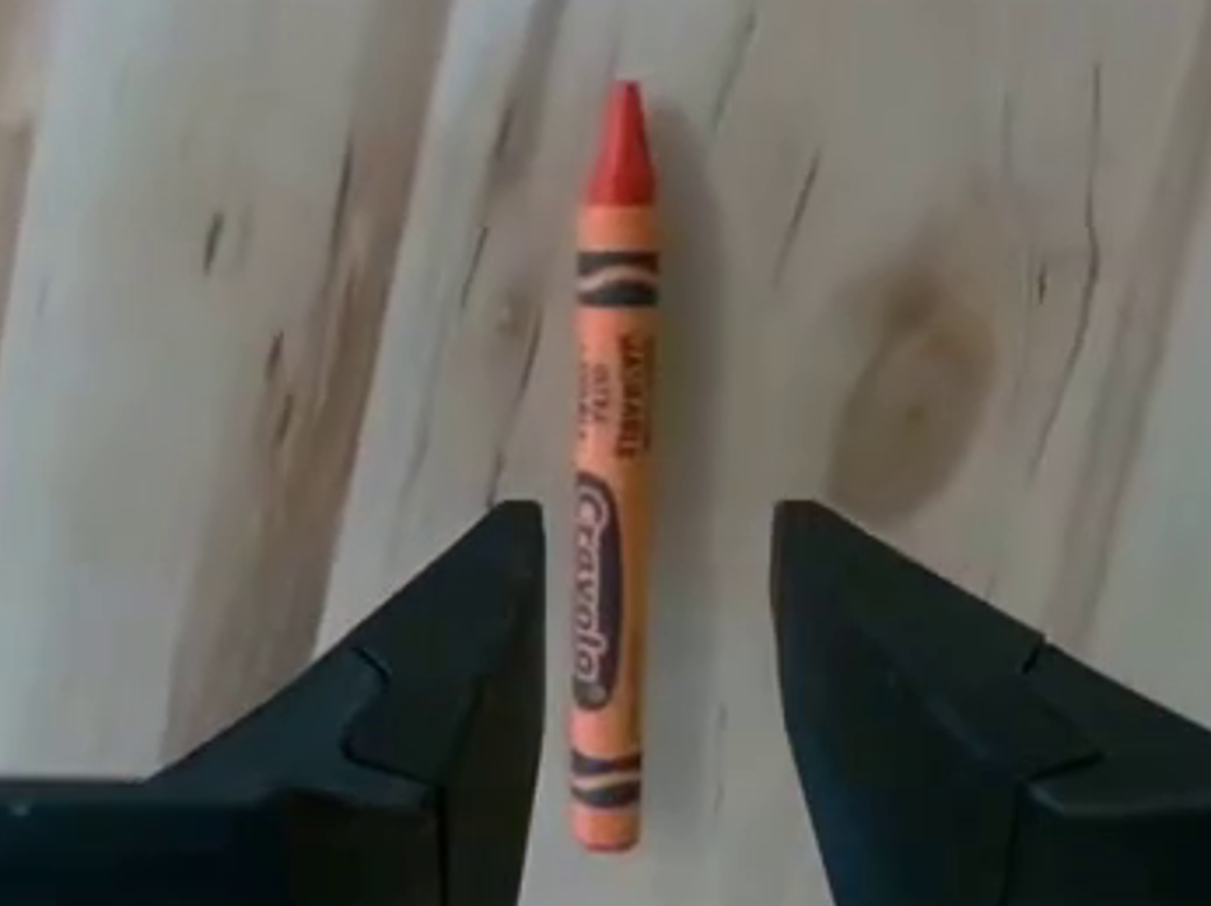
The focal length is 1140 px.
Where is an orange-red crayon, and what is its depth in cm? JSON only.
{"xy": [614, 425], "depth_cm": 13.1}
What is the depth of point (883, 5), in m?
0.13
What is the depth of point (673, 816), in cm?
14.5
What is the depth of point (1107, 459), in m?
0.14
